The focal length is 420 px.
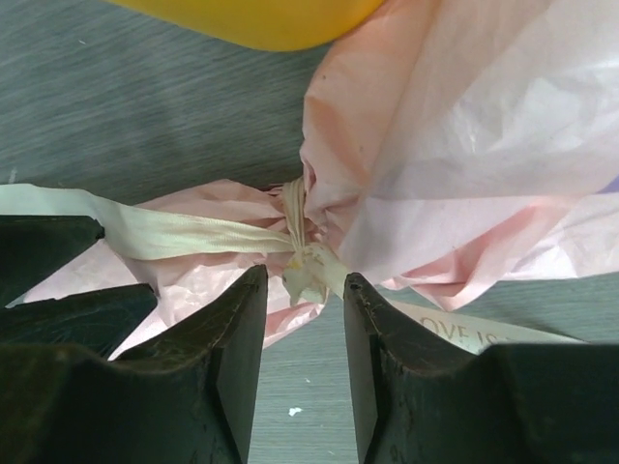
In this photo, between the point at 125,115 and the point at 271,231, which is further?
the point at 125,115

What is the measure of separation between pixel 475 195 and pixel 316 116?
68 millimetres

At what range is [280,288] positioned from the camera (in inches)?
7.06

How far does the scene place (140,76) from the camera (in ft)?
0.750

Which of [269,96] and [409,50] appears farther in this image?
[269,96]

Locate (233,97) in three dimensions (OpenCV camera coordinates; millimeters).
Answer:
(-39, -70, 218)

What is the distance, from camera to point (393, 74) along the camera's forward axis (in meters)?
0.158

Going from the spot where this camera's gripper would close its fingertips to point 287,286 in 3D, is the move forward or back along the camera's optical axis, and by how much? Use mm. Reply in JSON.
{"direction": "forward", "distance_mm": 20}

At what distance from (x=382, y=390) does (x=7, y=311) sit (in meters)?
0.134

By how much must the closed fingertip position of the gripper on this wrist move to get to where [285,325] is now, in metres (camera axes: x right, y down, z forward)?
(-0.009, 0.025, 0.041)

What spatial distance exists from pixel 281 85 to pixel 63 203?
0.159m

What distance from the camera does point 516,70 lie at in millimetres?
105

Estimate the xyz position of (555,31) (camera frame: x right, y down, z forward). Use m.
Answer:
(0.060, -0.049, 0.100)

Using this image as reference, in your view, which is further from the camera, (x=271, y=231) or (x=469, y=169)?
(x=271, y=231)

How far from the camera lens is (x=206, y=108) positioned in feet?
0.734

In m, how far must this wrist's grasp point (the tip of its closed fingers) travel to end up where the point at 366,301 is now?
0.042

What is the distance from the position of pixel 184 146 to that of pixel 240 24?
100 mm

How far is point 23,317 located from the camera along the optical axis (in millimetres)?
139

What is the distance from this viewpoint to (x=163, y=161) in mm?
241

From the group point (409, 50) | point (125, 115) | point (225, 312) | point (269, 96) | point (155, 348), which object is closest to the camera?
point (155, 348)

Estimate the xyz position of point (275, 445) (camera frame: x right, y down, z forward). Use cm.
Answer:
(-2.3, 14.5, 28.4)

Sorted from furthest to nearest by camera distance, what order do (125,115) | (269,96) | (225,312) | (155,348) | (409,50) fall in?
(125,115) → (269,96) → (409,50) → (225,312) → (155,348)

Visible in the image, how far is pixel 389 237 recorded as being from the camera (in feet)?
0.471

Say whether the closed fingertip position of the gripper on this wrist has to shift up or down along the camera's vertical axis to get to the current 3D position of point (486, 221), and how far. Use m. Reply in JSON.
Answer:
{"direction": "up", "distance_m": 0.021}

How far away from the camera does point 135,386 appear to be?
0.044 meters

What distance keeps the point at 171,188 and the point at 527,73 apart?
7.70 inches

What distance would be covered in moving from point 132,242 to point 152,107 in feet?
0.287
